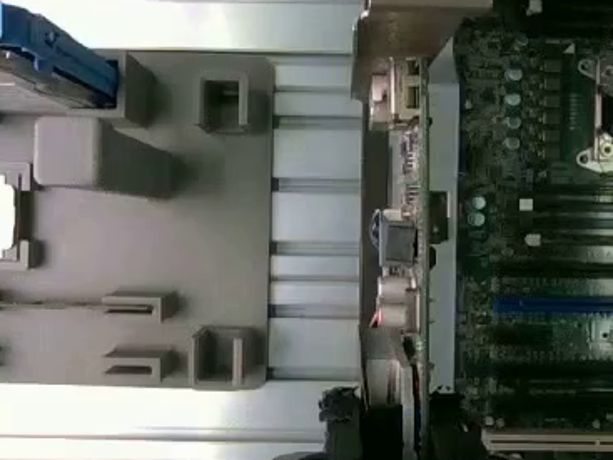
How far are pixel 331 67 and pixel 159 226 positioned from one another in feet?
0.48

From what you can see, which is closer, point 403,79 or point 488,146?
point 403,79

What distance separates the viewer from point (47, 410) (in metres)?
0.43

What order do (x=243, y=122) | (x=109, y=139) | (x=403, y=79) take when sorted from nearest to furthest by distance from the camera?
(x=403, y=79)
(x=109, y=139)
(x=243, y=122)

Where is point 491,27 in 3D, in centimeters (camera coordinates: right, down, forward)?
(11.2, -12.2, 38.6)

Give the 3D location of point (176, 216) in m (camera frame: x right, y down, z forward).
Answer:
(-0.080, -0.008, 0.415)

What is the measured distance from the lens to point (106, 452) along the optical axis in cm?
42.3

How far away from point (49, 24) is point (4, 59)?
0.02 metres

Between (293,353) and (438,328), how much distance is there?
0.18 metres

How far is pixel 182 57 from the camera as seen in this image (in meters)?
0.41

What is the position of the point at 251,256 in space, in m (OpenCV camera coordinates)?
(-0.033, 0.016, 0.412)

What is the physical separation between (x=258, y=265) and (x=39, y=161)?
0.16 metres

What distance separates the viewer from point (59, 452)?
1.398 ft

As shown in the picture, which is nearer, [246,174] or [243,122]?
[243,122]

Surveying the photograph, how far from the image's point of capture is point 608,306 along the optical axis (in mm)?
384

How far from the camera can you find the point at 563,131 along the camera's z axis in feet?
1.26

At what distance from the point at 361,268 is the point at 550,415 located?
0.476 ft

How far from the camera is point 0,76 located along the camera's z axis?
304 mm

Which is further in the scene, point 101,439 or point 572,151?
point 101,439

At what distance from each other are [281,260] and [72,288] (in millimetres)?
131

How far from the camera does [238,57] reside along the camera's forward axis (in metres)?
0.41

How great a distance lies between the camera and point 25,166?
0.41 metres

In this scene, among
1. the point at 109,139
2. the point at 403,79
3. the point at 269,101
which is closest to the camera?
the point at 403,79
